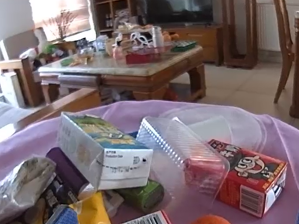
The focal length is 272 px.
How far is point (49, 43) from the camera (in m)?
2.878
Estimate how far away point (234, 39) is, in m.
3.102
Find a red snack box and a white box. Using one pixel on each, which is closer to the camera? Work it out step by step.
Red snack box: pixel (247, 179), depth ~ 19.7 cm
White box: pixel (104, 153), depth ~ 17.1 cm
Depths: 17.1 < 19.7
Closer to the camera: white box
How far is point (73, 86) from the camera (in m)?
1.985
